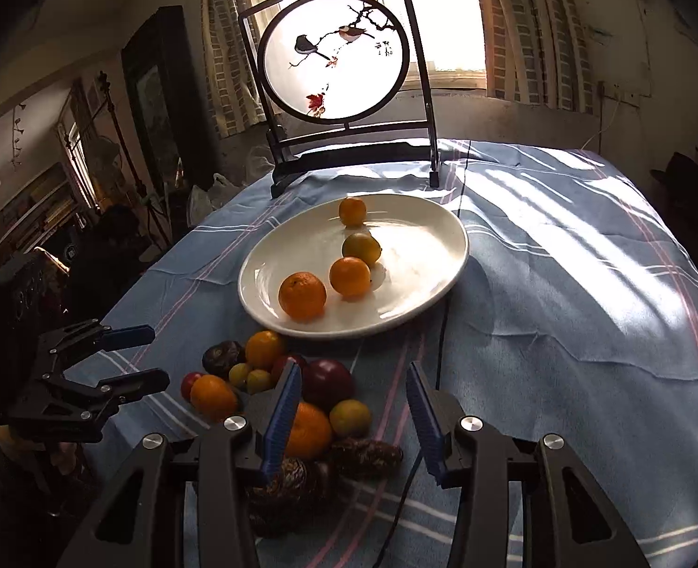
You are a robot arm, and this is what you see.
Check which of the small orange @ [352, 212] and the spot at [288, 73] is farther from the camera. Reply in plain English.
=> Of the small orange @ [352, 212] and the spot at [288, 73], the more distant from the viewpoint is the spot at [288, 73].
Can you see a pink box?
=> No.
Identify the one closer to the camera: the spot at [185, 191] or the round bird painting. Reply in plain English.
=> Between the spot at [185, 191] and the round bird painting, the one more in the foreground is the round bird painting.
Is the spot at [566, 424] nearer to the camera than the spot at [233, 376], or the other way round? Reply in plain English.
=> The spot at [233, 376] and the spot at [566, 424] differ in depth, and the closer of them is the spot at [566, 424].
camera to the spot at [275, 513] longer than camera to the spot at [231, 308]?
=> No.
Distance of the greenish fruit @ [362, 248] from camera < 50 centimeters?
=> Yes.
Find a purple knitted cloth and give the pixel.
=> I don't see any purple knitted cloth in this image.
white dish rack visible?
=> No.
